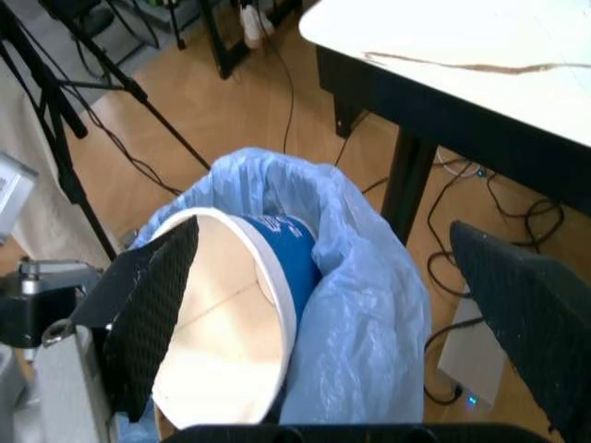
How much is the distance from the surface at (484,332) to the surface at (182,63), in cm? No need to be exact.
204 centimetres
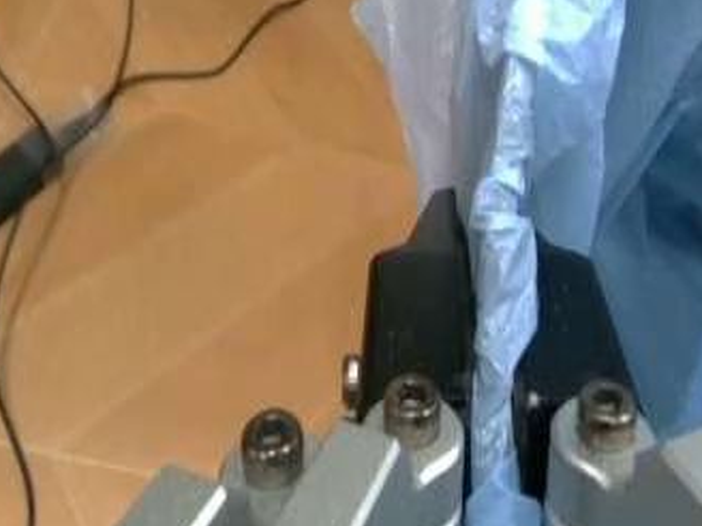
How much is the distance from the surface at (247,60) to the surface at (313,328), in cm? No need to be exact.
37 centimetres
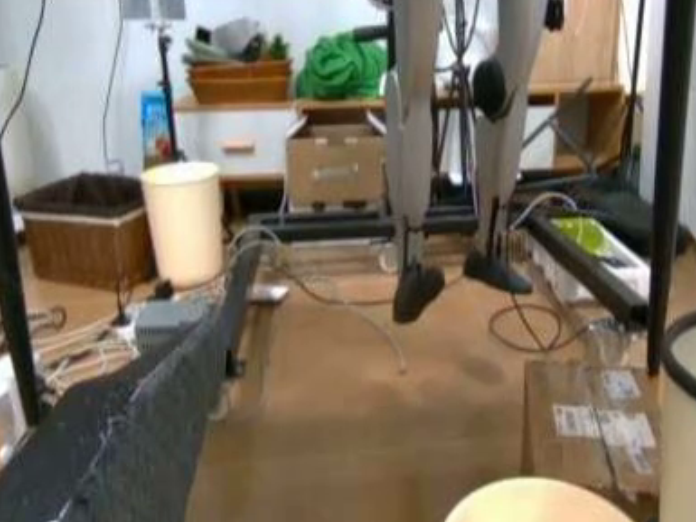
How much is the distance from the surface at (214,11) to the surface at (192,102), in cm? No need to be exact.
35 centimetres
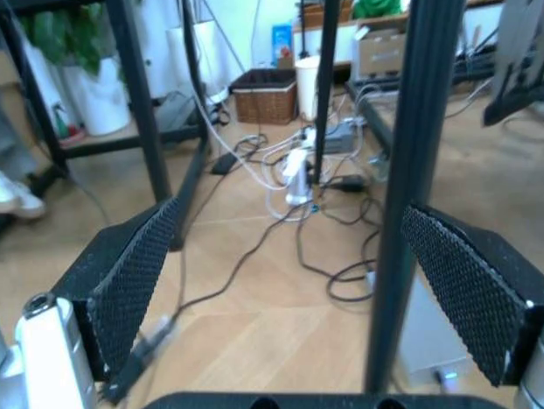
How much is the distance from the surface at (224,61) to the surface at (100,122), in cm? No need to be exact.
107 centimetres
